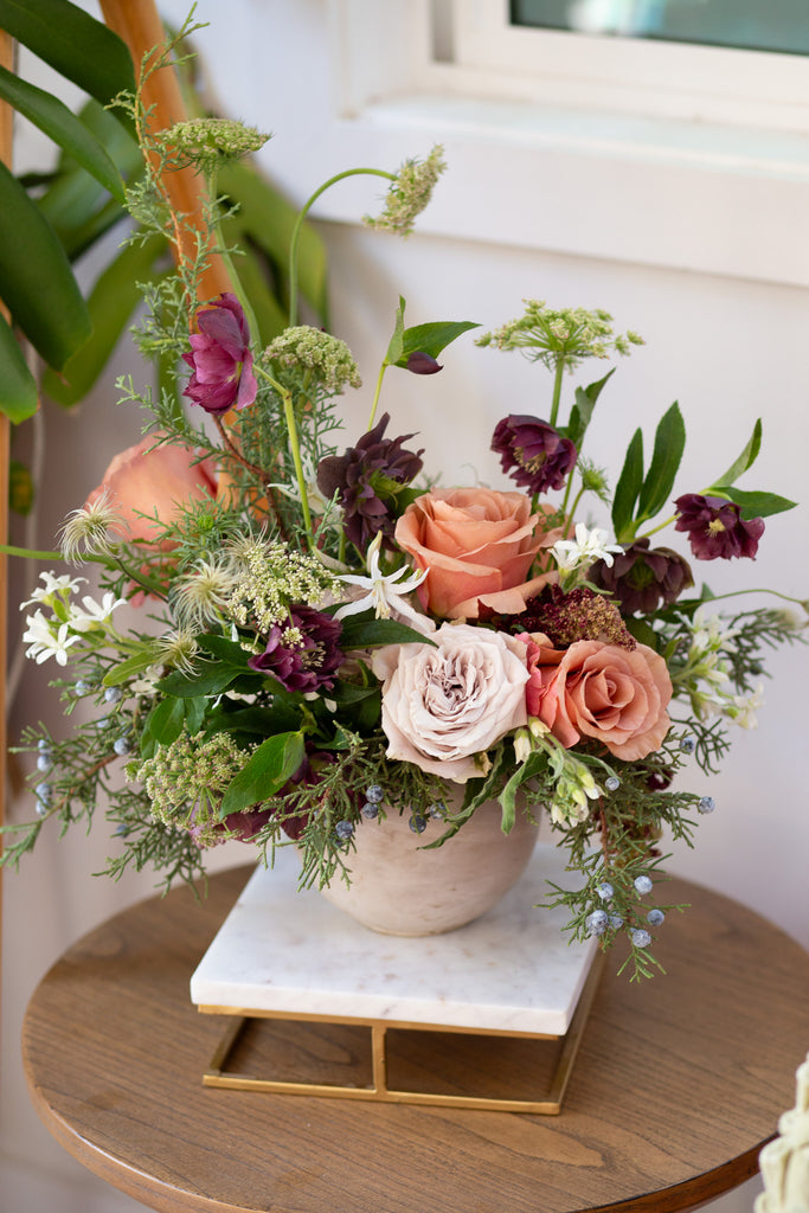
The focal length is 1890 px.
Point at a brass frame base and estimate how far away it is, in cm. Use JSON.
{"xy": [381, 1058], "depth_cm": 117.2}
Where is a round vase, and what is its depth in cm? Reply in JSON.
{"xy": [432, 873], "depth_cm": 116.6}
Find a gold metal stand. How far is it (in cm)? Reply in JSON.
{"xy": [396, 1056], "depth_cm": 122.8}
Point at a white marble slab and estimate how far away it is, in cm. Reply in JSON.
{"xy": [398, 970], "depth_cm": 118.5}
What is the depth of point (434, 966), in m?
1.19
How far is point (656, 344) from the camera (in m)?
1.40
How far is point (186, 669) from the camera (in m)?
1.06
